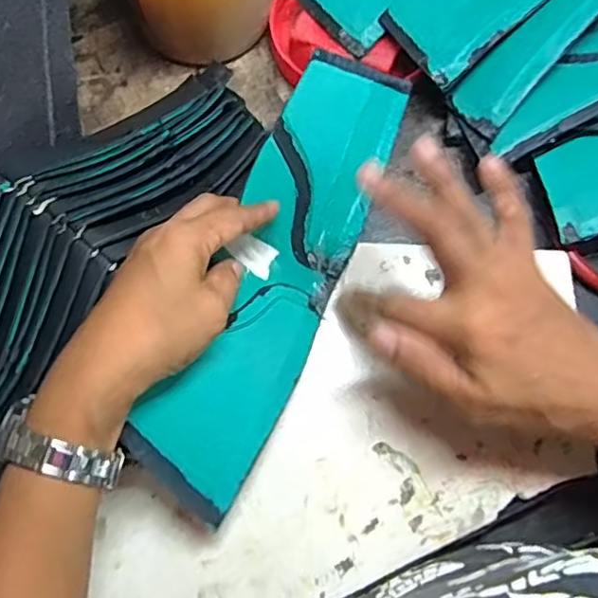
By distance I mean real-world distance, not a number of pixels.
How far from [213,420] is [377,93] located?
0.23 m

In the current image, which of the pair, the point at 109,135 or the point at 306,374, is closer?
the point at 306,374

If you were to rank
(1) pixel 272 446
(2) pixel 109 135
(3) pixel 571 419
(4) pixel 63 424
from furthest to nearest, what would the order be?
(2) pixel 109 135
(1) pixel 272 446
(3) pixel 571 419
(4) pixel 63 424

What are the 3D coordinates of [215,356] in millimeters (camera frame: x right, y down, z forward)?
(-47, 30, 338)

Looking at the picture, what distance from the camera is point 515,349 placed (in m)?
0.31

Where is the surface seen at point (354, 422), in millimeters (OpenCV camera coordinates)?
(30, 69, 369)

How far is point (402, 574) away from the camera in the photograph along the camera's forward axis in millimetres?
345

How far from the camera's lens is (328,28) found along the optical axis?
443 millimetres

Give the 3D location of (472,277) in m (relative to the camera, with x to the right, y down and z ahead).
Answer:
(0.083, -0.012, 0.317)

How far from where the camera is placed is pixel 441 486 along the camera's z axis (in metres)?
0.36

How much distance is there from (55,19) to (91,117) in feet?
0.24

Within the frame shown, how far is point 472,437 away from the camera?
37.1cm

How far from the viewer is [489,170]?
354 mm

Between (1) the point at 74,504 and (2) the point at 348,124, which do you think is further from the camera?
(2) the point at 348,124

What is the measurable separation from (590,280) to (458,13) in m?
0.20

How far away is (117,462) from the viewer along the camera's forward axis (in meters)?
0.28

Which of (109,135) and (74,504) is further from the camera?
(109,135)

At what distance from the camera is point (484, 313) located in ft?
1.03

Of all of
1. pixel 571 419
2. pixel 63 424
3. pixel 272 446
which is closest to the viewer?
pixel 63 424

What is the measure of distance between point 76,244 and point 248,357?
11.8 cm

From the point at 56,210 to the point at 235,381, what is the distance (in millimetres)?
141

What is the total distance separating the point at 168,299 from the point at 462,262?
0.15m

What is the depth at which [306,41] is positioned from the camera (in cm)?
44.4
